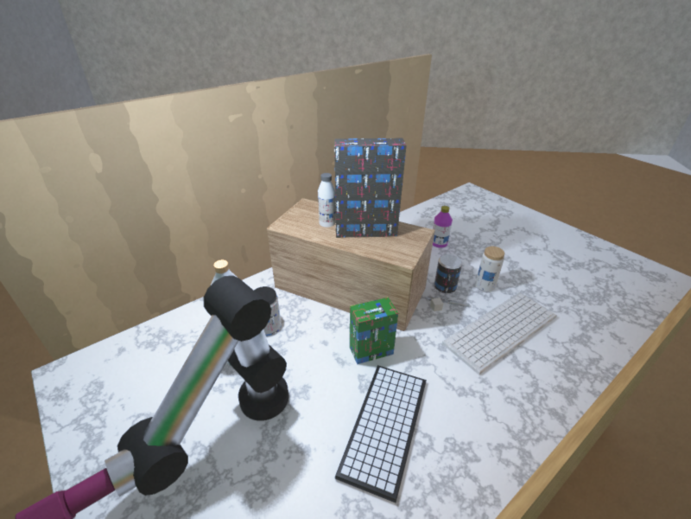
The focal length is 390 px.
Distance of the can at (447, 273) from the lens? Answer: 122.3 centimeters
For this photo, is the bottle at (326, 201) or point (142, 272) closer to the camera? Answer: the bottle at (326, 201)
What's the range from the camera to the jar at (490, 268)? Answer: 122.3 centimeters
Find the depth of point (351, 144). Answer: 97.4 centimeters
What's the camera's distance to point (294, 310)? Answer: 120.8 centimeters
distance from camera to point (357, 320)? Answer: 95.8 centimeters
